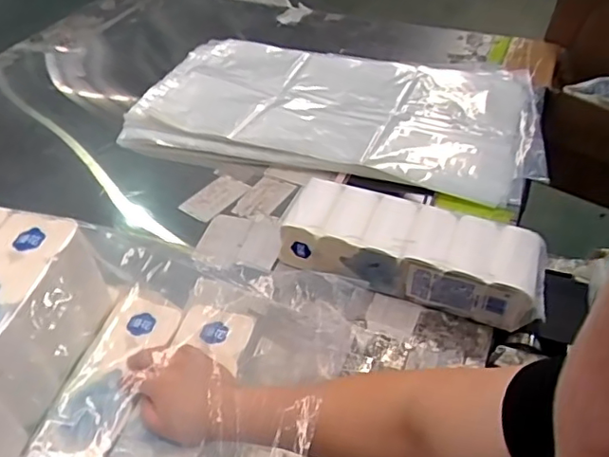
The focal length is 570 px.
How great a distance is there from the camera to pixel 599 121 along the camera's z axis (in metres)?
1.31

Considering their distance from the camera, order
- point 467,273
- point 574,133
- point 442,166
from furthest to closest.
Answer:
point 574,133 > point 442,166 > point 467,273

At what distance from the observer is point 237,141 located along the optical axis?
3.824 ft

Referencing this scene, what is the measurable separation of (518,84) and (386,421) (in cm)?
109.7

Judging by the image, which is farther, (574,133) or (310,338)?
(574,133)

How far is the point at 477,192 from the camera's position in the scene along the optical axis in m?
1.06

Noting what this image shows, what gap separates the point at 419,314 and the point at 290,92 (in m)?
0.66

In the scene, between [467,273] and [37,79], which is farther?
[37,79]

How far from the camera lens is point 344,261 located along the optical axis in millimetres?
876

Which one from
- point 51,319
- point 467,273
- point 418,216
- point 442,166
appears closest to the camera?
point 51,319

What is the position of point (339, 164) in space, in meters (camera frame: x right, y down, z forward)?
(0.067, -0.124, 1.107)

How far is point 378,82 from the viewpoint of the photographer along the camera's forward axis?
52.95 inches

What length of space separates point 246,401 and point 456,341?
1.261 feet

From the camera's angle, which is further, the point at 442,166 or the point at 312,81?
the point at 312,81

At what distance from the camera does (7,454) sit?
22.10 inches

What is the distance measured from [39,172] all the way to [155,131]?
0.26m

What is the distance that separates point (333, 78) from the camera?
1359 mm

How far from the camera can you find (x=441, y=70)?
1.37m

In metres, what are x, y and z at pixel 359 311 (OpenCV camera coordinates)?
(0.084, 0.126, 0.862)

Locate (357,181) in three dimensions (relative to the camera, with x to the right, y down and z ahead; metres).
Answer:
(0.100, -0.089, 1.077)

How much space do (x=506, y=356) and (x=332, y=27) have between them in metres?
1.20

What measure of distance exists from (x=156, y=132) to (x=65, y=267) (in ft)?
2.13

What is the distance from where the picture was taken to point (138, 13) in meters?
1.79
